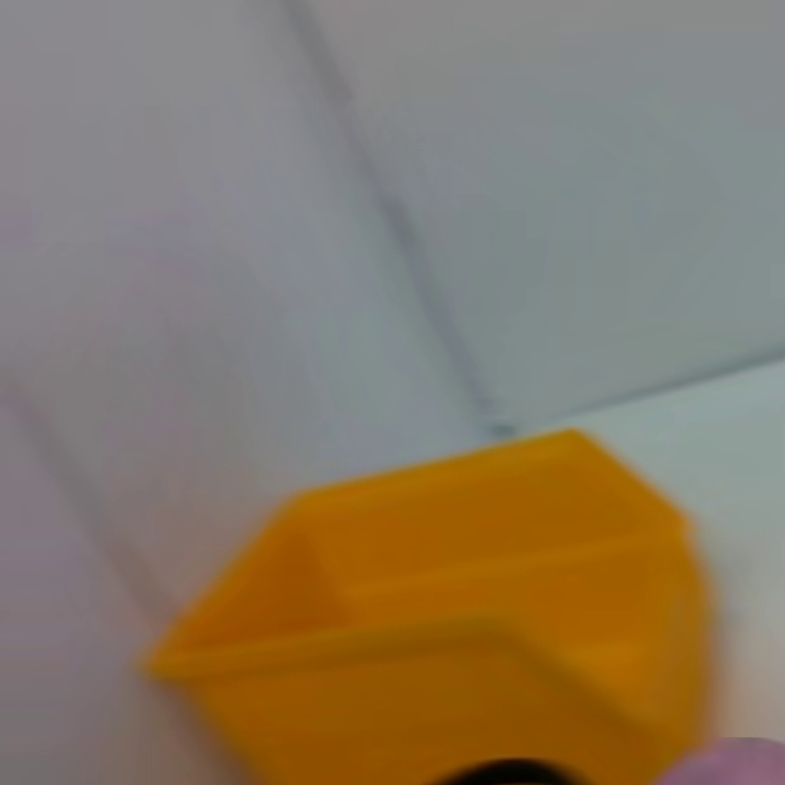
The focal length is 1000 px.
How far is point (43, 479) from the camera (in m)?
0.43
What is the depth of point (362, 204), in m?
0.76
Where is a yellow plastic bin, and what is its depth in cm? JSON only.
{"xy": [430, 624], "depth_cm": 37.5}
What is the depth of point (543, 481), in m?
0.49
